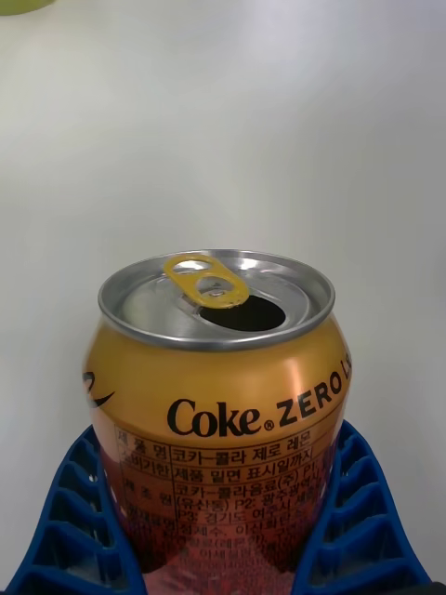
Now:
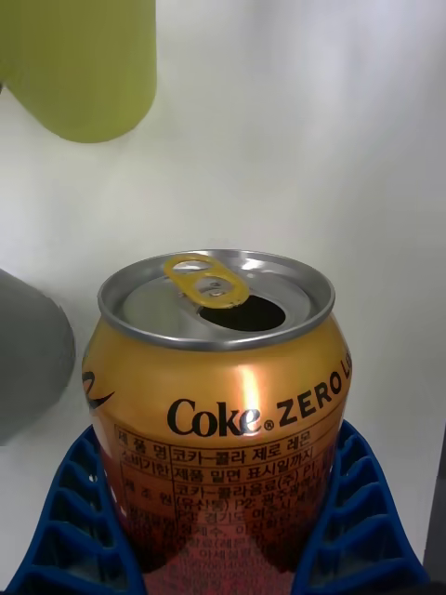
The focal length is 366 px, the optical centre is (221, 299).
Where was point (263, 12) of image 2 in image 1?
out of view
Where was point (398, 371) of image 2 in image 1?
[403, 246]
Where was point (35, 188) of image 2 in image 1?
out of view
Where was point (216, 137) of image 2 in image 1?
[147, 11]
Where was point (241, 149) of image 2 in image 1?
[177, 23]
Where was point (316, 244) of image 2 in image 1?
[277, 113]
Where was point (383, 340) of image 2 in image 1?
[377, 212]
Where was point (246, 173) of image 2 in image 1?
[186, 45]
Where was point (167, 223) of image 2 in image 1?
[93, 93]
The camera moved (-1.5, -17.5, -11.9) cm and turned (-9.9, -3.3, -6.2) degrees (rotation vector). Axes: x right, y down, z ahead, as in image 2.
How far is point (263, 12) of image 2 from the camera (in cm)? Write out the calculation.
Same point in image 1: out of view, so can't triangulate
Depth by eye: about 47.4 cm
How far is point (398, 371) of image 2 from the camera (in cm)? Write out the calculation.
Same point in image 1: (403, 246)
Lens distortion: small
Without the rotation = (403, 246) rotated by (9.9, 3.3, 6.2) degrees = (446, 199)
Disparity in y = 199 - 371 = -172 px
Pixels from centre = 199 - 299 = -100 px
Depth = (focal length * move down - pixels from centre * move ahead) / disparity = (366 * (-17.5) - (-100) * (-11.9)) / (-172) = (-6405 - 1190) / (-172) = -7595 / (-172) = 44.2 cm
